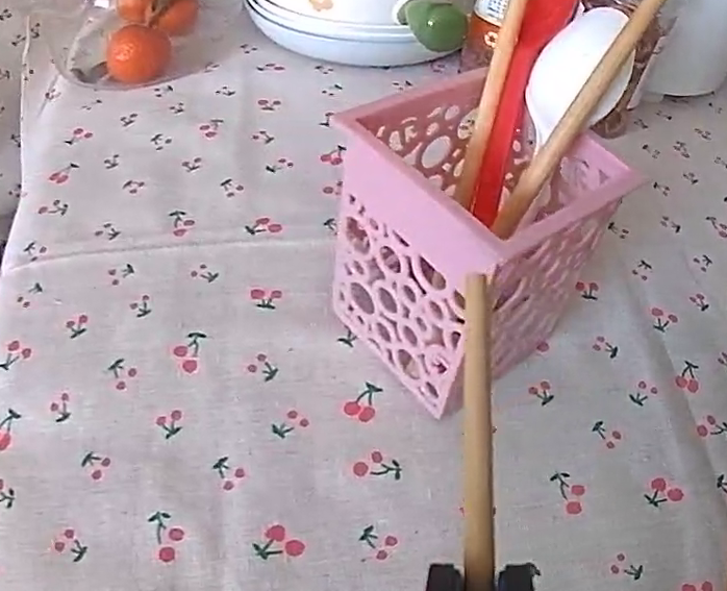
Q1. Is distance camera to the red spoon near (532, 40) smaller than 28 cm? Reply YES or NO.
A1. YES

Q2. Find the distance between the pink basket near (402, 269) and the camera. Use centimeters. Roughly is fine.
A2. 21

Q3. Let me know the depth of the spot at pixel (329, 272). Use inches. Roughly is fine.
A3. 11

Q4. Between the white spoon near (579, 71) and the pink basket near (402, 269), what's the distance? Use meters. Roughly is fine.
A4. 0.09

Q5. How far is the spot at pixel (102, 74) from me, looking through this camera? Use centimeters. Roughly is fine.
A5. 38

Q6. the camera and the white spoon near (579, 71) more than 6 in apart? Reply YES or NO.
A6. YES

